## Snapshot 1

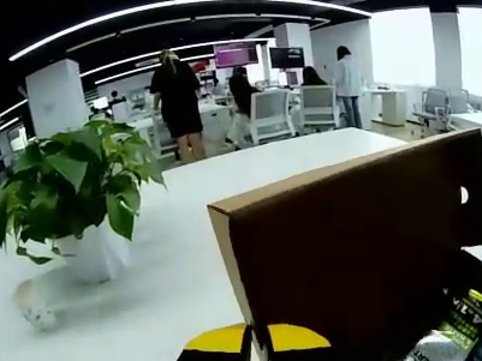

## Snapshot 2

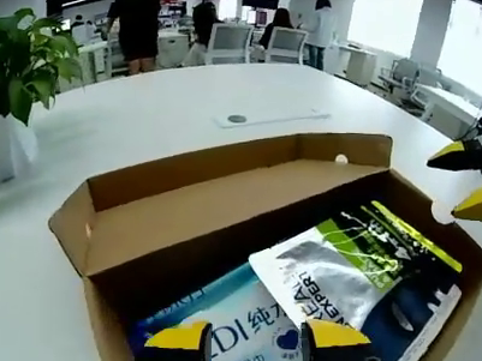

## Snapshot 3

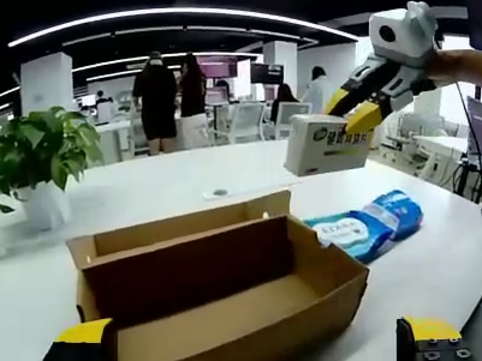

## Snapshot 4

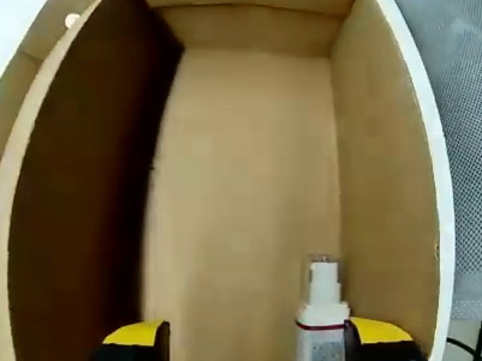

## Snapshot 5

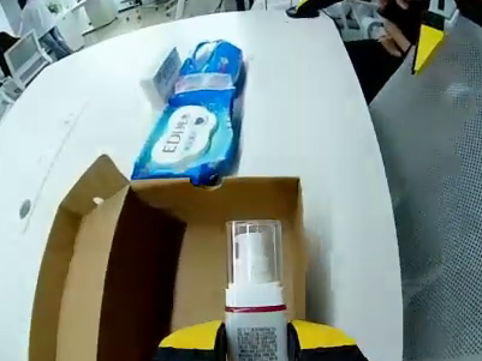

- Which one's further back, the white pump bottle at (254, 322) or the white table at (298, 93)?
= white table
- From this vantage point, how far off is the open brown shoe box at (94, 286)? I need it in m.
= 0.18
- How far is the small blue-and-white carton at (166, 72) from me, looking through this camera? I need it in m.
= 0.41
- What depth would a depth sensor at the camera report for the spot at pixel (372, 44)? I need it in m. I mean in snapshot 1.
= 4.74
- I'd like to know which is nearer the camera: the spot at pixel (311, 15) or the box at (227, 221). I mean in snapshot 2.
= box at (227, 221)
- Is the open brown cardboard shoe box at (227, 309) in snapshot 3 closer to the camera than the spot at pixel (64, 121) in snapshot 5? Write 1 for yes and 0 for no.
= 1
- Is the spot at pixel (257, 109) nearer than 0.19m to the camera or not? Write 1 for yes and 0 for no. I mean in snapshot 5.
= 0
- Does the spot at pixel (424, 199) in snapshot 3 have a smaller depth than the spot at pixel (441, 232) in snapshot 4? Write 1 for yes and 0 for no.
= 0
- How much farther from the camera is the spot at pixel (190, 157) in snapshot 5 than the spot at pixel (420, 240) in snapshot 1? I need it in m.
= 0.12
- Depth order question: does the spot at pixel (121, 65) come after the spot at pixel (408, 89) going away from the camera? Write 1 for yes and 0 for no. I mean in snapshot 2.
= 0
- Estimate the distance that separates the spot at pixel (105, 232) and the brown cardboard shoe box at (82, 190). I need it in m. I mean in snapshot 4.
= 0.03
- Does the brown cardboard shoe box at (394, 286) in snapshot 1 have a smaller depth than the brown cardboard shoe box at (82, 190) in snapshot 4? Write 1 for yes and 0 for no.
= 0
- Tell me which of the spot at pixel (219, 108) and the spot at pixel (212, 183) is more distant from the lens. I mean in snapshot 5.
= spot at pixel (219, 108)
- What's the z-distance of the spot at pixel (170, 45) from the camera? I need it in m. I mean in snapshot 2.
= 2.64
